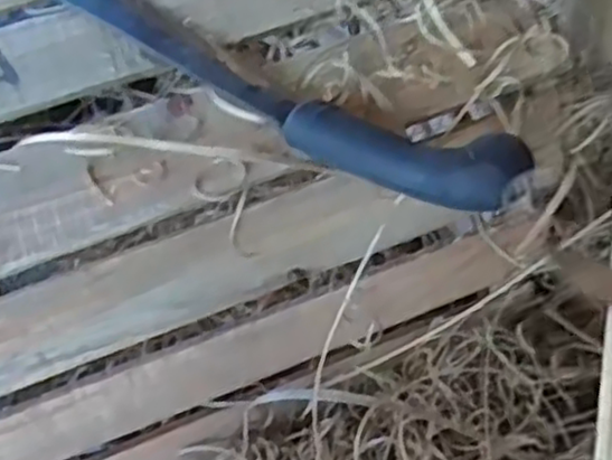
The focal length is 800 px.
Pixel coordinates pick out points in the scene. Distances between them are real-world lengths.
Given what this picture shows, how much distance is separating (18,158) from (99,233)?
0.083 metres

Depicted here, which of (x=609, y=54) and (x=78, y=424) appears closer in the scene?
(x=78, y=424)

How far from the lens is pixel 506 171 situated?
43.2 centimetres

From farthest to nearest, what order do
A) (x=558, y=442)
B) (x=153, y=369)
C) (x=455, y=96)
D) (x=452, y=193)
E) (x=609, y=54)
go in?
(x=609, y=54), (x=558, y=442), (x=153, y=369), (x=455, y=96), (x=452, y=193)

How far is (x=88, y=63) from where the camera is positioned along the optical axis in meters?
0.555

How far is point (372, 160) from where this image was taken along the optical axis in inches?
17.85

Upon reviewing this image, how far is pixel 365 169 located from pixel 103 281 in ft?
0.566

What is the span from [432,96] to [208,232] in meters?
0.163

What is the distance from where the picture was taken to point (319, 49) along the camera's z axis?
53.8 centimetres

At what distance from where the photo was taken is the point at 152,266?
49.6 centimetres

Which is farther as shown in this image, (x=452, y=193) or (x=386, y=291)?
(x=386, y=291)

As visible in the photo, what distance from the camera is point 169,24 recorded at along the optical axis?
56.6 centimetres

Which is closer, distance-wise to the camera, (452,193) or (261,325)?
(452,193)

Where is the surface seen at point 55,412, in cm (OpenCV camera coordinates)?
(-18.2, 13.2, 58.0)

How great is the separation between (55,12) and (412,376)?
39.9 centimetres

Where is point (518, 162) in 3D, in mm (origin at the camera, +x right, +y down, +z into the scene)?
(117, -37, 441)

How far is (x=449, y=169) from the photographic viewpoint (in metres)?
0.436

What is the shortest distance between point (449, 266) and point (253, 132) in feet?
0.663

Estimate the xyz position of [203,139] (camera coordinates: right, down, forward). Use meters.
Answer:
(-0.065, -0.057, 0.507)

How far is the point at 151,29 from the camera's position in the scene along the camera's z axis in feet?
1.847

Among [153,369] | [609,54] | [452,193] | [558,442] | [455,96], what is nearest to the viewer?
[452,193]

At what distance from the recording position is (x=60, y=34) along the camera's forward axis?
0.575 metres

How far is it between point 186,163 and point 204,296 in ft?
0.308
